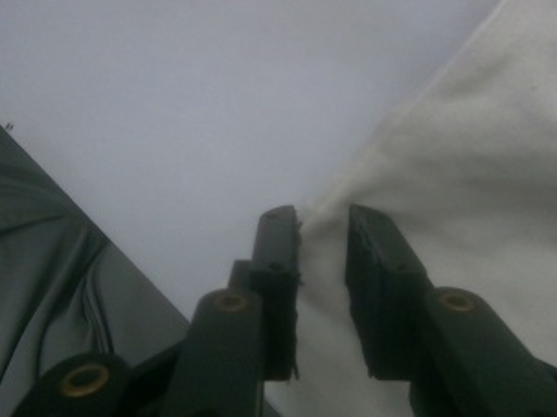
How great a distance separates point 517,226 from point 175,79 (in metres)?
0.112

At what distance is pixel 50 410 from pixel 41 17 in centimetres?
15.4

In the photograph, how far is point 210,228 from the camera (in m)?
0.124

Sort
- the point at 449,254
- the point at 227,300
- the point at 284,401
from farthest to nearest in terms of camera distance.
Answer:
the point at 284,401, the point at 449,254, the point at 227,300

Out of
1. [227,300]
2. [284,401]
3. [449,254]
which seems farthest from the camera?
[284,401]

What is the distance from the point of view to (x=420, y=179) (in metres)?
0.096

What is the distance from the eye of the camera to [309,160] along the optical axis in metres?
0.121

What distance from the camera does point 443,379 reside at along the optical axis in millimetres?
58

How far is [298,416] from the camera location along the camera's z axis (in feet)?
0.410

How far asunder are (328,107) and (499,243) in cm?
6.1

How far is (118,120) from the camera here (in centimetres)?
13.8

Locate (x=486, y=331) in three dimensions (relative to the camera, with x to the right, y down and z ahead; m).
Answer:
(0.033, 0.019, 0.062)

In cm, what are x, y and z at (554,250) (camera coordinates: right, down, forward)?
(6.5, 1.0, 9.2)

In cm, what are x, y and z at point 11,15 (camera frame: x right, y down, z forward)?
(-10.3, -7.5, 15.7)

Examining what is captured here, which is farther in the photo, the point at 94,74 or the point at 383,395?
the point at 94,74

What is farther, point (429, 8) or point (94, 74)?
point (94, 74)

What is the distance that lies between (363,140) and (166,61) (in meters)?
0.073

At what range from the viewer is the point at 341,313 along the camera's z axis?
0.112 m

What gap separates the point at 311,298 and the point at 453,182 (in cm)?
4.9

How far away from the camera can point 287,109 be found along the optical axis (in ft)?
0.410

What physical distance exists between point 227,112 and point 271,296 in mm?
73

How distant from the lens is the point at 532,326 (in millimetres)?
93

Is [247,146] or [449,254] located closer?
[449,254]
